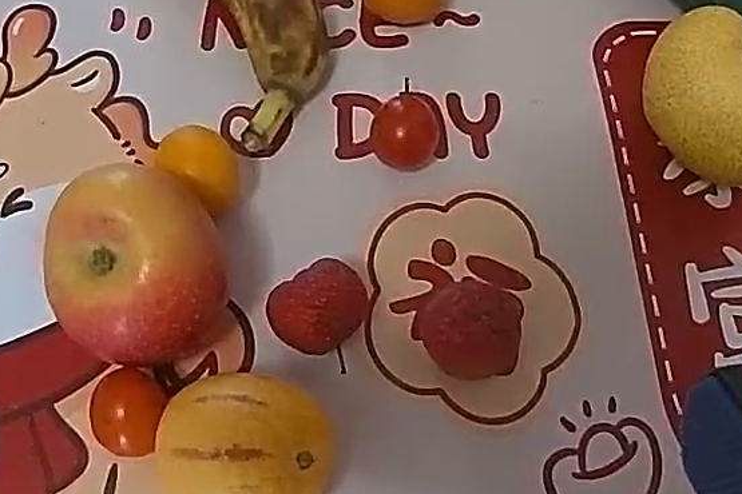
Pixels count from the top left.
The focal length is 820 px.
> Which item is narrower across in real life, the red apple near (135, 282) or the strawberry near (314, 311)?
A) the strawberry B) the red apple
A
> In the image, to move the cherry tomato near (129, 402) to the red apple, is the direction down or up?
A) down B) up
B
> The location of the strawberry near (314, 311): how do I move the cherry tomato near (129, 402) there, using the camera's left/right, up/down and forward/back?
A) left: 6 cm, up: 3 cm, forward: 1 cm B) right: 6 cm, down: 3 cm, forward: 1 cm C) left: 6 cm, down: 3 cm, forward: 1 cm D) right: 6 cm, up: 3 cm, forward: 1 cm
D
> Which horizontal direction in the frame leads the strawberry near (314, 311) to the red apple?
A) left B) right
A
